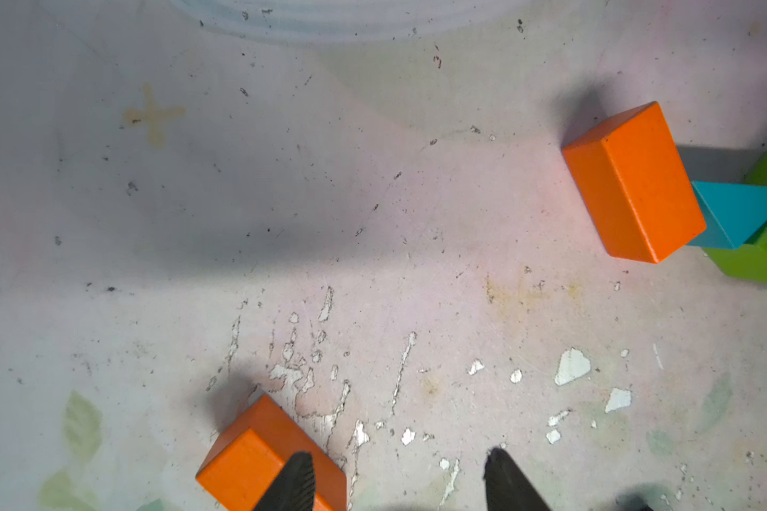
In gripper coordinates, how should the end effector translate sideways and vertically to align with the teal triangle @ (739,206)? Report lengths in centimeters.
15.5 cm right; 3.0 cm up.

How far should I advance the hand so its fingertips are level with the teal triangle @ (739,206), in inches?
3.5 in.

